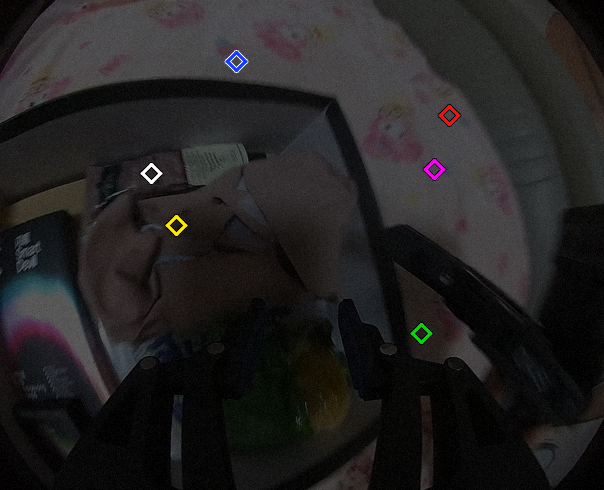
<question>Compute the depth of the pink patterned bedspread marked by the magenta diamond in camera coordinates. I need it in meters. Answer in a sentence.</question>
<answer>In this image, the depth of the pink patterned bedspread marked by the magenta diamond is roughly 0.242 m.</answer>
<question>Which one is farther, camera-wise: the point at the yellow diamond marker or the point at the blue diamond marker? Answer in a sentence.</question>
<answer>Of the point at the yellow diamond marker and the point at the blue diamond marker, the more remote from the camera is the point at the blue diamond marker.</answer>
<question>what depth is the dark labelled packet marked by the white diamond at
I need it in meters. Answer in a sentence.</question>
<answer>The dark labelled packet marked by the white diamond appears at a camera distance of 0.124 m.</answer>
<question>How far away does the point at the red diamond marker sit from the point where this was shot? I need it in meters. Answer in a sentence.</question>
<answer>From the viewpoint of this photo, the point at the red diamond marker is 0.267 m away.</answer>
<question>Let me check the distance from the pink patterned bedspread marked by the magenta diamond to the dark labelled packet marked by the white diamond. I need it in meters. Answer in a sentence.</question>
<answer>Between the pink patterned bedspread marked by the magenta diamond and the dark labelled packet marked by the white diamond, the distance is 0.295 m.</answer>
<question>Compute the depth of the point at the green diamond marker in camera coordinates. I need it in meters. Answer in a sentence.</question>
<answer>The distance between the lens and the point at the green diamond marker is 0.209 m.</answer>
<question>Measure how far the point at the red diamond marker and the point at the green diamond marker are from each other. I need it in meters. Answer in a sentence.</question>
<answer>Between the point at the red diamond marker and the point at the green diamond marker, the distance is 0.327 m.</answer>
